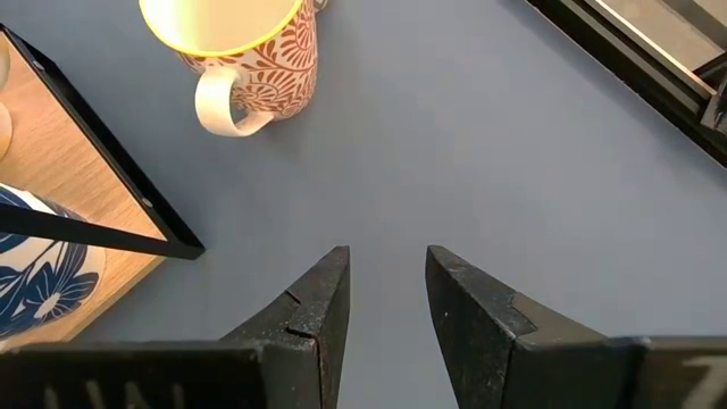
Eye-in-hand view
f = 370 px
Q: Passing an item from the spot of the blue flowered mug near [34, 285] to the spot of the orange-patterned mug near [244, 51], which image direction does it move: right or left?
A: right
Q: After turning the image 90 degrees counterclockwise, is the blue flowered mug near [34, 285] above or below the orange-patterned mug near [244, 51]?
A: below
